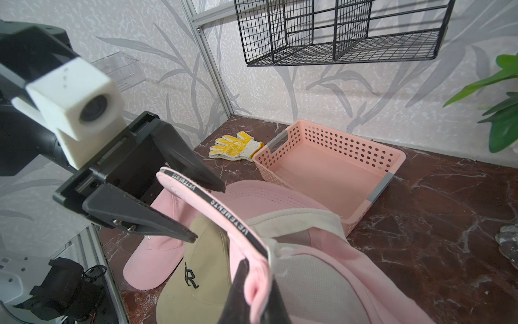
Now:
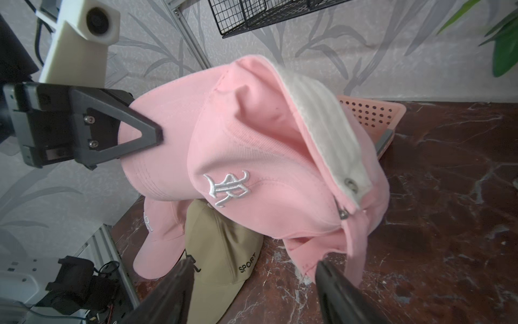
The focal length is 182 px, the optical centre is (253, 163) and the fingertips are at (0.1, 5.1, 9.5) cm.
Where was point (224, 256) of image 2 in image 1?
[225, 275]
